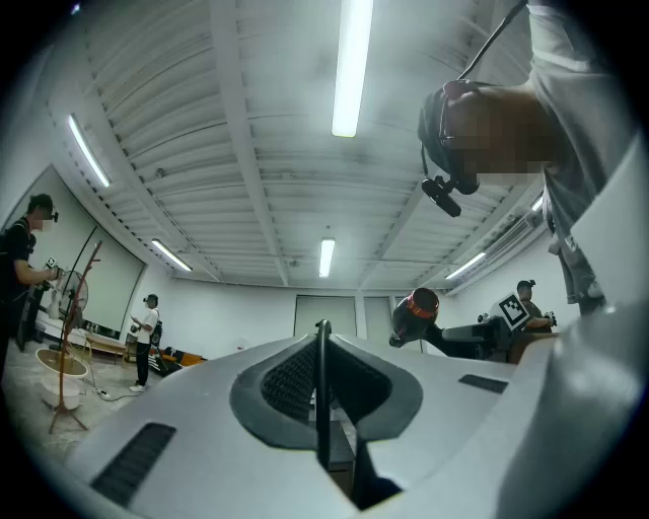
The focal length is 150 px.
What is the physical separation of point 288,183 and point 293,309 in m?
3.037

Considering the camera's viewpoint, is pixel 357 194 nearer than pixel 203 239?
Yes

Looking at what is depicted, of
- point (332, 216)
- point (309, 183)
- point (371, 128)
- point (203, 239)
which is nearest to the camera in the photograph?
point (371, 128)

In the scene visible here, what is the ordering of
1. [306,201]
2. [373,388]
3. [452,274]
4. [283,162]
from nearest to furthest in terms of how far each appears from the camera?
[373,388] < [283,162] < [306,201] < [452,274]

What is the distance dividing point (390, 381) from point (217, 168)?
84.24 inches

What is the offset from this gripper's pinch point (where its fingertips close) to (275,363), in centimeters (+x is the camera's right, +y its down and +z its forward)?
(-3.3, 0.3, -3.8)

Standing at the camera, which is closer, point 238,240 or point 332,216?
point 332,216

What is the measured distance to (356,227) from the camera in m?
2.305

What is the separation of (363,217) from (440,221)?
1328mm

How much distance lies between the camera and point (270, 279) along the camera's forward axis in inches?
152.60

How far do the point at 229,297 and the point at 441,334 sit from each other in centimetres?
447.6

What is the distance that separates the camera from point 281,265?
300.4 cm

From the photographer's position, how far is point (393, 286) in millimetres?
4043

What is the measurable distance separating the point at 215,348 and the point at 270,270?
2.408m

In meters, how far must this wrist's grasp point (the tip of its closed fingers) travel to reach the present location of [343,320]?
4.019

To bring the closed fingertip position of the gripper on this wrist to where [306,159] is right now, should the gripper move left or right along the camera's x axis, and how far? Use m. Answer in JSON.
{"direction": "left", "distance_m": 0.154}

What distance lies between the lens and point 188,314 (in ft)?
10.731

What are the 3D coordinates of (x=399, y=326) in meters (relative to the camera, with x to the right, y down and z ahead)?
(0.162, 0.141, 0.284)

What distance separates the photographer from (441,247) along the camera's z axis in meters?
2.675

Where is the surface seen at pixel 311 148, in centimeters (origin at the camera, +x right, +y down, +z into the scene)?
(-9.0, -109.5, 131.6)

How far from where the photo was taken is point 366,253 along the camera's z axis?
295.8cm

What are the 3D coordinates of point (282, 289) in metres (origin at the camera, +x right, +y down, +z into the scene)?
(-1.033, 0.804, 3.999)

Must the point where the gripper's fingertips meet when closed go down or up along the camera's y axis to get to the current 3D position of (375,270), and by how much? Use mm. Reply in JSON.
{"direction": "down", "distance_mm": 174}

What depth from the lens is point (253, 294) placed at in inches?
150.69

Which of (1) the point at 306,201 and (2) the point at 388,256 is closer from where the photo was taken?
(1) the point at 306,201

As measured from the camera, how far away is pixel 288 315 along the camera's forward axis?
366.9cm

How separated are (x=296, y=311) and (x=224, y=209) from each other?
2873 millimetres
